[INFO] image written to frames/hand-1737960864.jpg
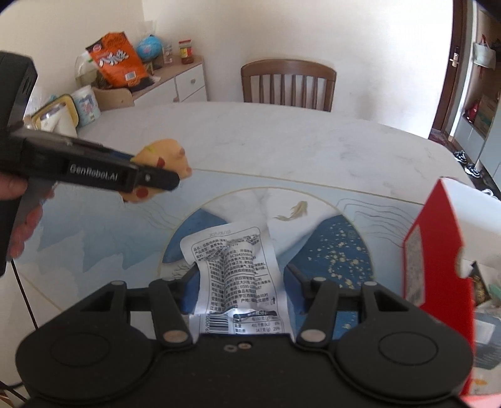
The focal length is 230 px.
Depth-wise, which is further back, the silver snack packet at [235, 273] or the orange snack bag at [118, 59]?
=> I'd go with the orange snack bag.
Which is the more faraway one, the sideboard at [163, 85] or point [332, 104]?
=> I think point [332, 104].
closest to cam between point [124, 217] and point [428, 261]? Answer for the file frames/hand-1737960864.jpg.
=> Point [428, 261], it seems.
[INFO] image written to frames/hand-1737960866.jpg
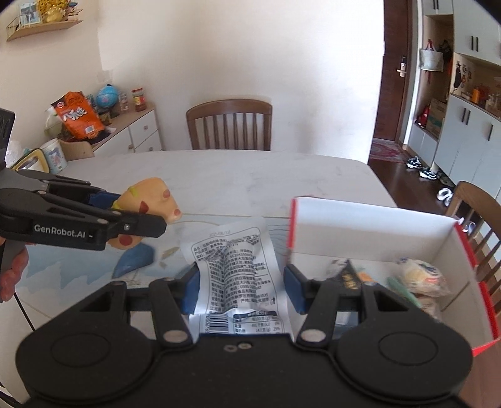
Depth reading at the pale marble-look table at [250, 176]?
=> Close to 0.565m.
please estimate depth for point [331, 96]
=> Depth: 1.079m.
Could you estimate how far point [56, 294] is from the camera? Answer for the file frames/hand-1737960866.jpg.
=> I'd say 0.303m.
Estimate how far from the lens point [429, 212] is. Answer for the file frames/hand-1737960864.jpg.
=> It's about 0.191m away.
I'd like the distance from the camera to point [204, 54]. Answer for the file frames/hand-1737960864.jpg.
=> Roughly 1.026m.
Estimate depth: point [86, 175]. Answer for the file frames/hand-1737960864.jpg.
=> It's about 0.116m away.
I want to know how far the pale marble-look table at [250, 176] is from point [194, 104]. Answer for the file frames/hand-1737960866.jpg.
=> Looks like 0.883m.
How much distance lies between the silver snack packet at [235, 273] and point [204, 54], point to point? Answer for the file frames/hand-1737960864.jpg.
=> Looks like 1.280m.
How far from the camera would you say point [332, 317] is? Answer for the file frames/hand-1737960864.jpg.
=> Estimated at 0.064m.
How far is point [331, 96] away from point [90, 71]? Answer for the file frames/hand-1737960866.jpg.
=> Approximately 1.414m.
